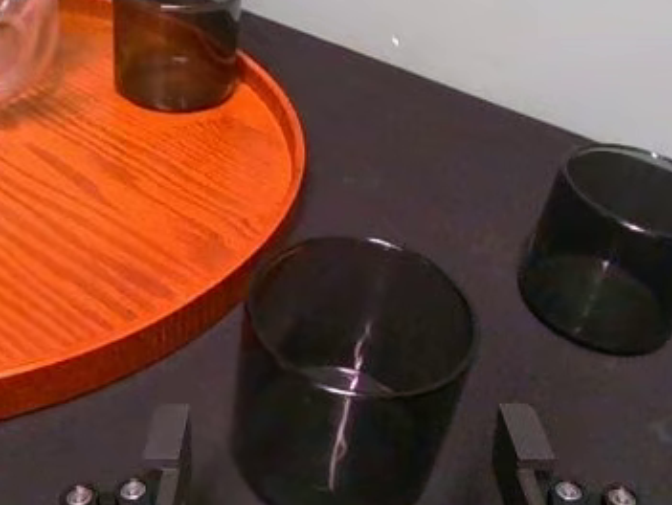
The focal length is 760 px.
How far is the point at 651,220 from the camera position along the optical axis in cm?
32.3

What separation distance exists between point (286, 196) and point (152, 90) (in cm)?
11.0

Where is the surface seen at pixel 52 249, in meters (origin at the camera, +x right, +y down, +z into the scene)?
(-0.111, -0.001, 0.293)

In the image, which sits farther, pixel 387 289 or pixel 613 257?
pixel 613 257

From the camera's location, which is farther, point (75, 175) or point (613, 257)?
point (75, 175)

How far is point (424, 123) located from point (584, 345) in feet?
0.588

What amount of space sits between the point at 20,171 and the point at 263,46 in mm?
213

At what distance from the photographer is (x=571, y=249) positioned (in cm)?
29.2

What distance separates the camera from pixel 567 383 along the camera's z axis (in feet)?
0.929

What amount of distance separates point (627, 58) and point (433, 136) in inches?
4.85

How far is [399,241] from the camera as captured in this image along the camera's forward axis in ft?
1.109

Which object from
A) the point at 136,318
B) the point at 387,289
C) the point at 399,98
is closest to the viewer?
the point at 387,289

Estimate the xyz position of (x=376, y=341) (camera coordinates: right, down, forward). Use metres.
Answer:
(0.013, 0.030, 0.258)

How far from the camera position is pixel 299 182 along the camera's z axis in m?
0.335

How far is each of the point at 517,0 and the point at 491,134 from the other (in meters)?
0.086

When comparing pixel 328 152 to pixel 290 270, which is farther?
pixel 328 152

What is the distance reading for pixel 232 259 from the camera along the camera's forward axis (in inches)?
11.99

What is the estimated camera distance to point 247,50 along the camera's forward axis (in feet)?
1.585

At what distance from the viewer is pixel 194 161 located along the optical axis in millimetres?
358

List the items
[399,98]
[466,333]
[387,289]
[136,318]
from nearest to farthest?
1. [466,333]
2. [387,289]
3. [136,318]
4. [399,98]

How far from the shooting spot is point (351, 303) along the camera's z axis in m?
0.253

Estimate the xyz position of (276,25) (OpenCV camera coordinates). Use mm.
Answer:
(-42, -162, 527)
